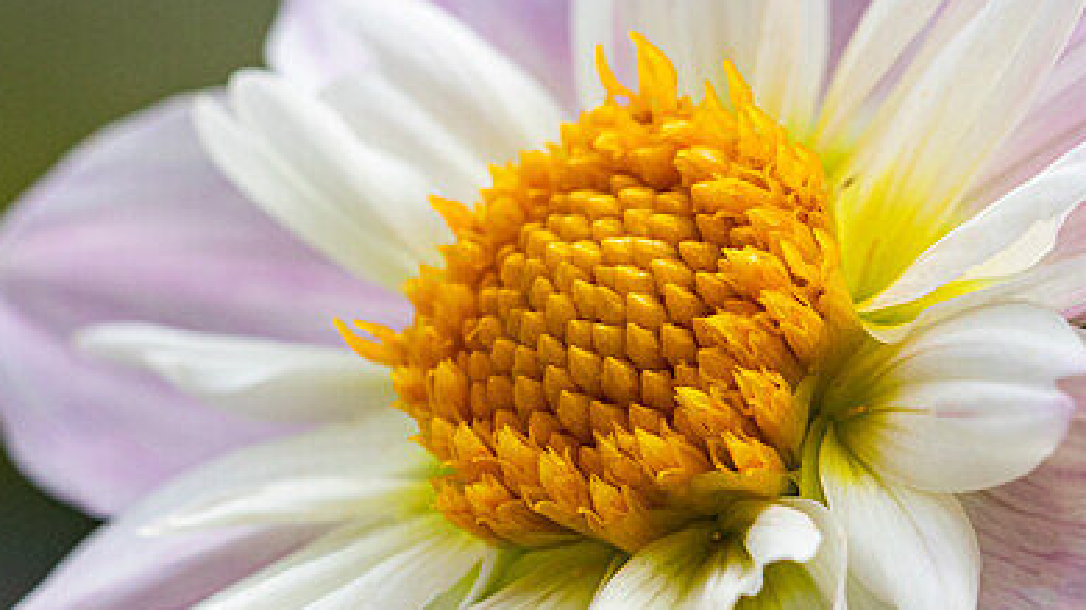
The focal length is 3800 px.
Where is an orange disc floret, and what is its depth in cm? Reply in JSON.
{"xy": [622, 321], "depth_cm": 18.5}
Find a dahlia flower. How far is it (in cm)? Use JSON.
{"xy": [703, 338], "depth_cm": 18.5}
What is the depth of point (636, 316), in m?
0.18
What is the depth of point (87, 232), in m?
0.22
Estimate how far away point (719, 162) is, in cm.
18.8
